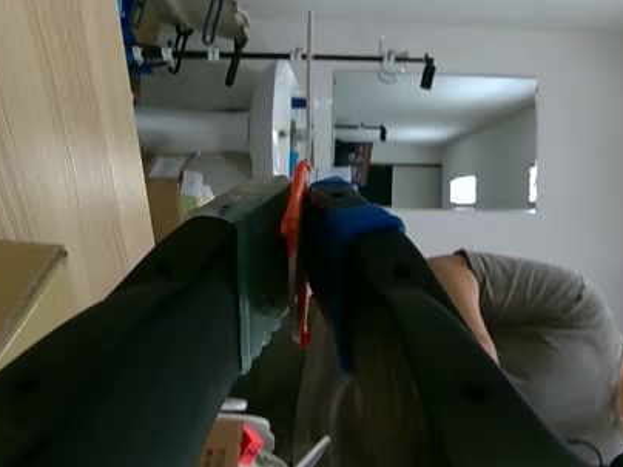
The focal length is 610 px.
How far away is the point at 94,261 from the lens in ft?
1.552

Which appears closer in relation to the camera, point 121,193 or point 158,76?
point 121,193

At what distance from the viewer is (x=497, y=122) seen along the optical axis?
2.821 meters

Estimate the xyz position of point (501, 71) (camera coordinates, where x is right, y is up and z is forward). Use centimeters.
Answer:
(84.8, 72.1, 258.4)

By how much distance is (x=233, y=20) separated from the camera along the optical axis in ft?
7.018

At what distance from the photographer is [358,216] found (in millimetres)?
103

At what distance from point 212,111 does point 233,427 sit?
5.884ft

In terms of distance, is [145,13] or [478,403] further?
[145,13]

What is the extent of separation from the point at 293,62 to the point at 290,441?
5.973 feet

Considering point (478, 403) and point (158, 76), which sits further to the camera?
point (158, 76)

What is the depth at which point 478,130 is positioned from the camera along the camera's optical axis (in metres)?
2.821

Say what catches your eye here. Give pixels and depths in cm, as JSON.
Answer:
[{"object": "person", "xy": [534, 339], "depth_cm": 96.6}]

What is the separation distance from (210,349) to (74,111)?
371mm

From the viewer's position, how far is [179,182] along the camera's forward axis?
2.053m

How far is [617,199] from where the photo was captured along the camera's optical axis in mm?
2591

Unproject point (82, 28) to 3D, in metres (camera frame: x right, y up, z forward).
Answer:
(-0.160, 0.144, 0.421)

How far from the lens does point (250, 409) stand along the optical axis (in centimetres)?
109.0

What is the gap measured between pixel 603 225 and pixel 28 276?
2804 mm
